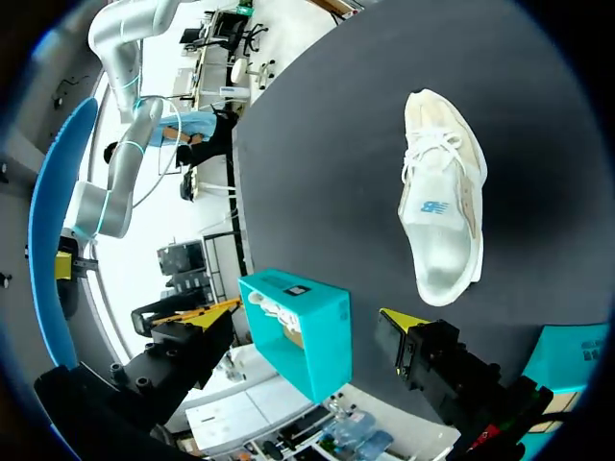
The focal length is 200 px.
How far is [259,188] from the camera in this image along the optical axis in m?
0.715

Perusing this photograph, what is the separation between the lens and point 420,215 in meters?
0.167

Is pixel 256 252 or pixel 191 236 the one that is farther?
pixel 191 236

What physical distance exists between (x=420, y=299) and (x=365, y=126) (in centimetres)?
33.1

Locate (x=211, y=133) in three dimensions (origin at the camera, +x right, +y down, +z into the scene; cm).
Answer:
(-94.8, -103.6, 170.3)

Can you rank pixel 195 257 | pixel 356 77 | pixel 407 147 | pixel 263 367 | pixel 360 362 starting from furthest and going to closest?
pixel 263 367 > pixel 195 257 > pixel 360 362 > pixel 356 77 > pixel 407 147

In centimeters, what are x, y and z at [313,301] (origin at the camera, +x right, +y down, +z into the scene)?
(1.7, 14.1, 42.2)

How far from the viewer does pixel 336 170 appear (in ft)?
1.357

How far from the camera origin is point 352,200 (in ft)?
1.304

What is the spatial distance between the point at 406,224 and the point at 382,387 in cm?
45.6

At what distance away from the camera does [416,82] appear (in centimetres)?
22.6

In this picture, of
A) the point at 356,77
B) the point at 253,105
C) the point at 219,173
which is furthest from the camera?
the point at 219,173

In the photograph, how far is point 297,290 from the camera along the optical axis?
49.0 cm

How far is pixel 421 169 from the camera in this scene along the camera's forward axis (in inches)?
7.36

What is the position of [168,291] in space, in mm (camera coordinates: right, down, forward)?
(-1878, 764, 2244)

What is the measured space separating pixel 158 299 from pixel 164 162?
201.4cm

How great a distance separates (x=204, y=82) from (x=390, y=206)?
4.121m

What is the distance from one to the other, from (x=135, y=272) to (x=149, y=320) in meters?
0.933

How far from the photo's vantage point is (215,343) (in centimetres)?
8.0

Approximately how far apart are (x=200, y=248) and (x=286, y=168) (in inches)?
91.88

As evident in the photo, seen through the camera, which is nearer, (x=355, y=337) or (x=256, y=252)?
(x=355, y=337)

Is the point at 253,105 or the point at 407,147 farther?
the point at 253,105

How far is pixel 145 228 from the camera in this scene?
7.341 feet
